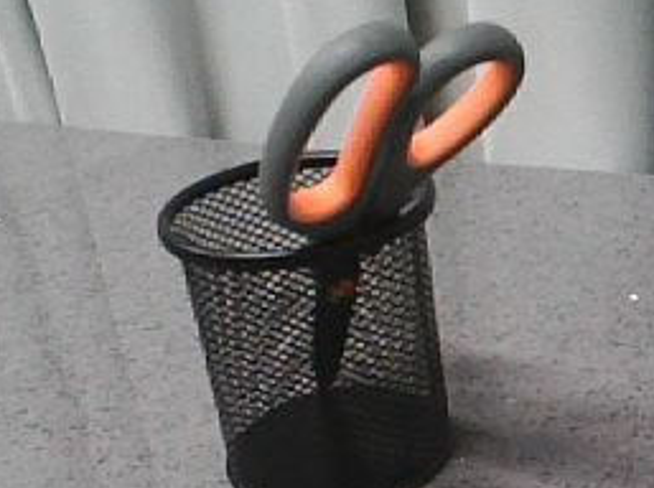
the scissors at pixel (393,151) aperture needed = 7.7 cm
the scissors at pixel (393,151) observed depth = 34.3 cm
